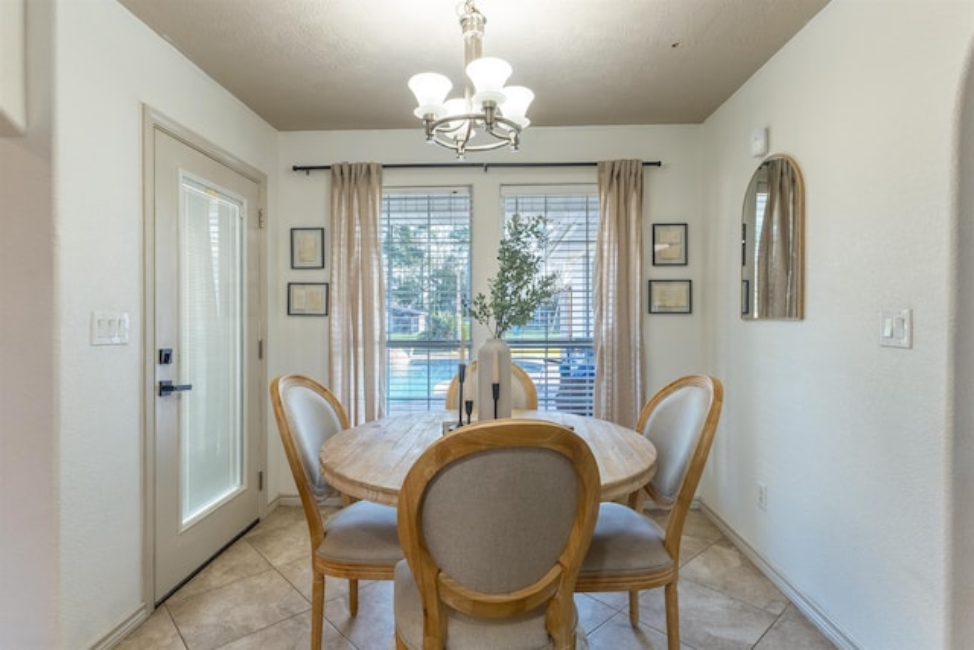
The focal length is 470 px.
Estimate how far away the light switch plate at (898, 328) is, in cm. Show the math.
Endpoints: (904, 309), (905, 349)
Physical span ≈ 13.1 cm
Span in the image = √((905 - 904)² + (349 - 309)²) = 40 px
Depth = focal length · physical span / span in the image = 470 · 13.1 / 40 = 153.9 cm
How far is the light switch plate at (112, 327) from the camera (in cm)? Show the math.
Endpoints: (90, 328), (129, 328)
Physical span ≈ 15.0 cm
Span in the image = 129 - 90 = 39 px
Depth = focal length · physical span / span in the image = 470 · 15.0 / 39 = 180.8 cm
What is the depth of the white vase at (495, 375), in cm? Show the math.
Endpoints: (494, 338), (494, 419)
Physical span ≈ 30.3 cm
Span in the image = 419 - 338 = 81 px
Depth = focal length · physical span / span in the image = 470 · 30.3 / 81 = 175.8 cm
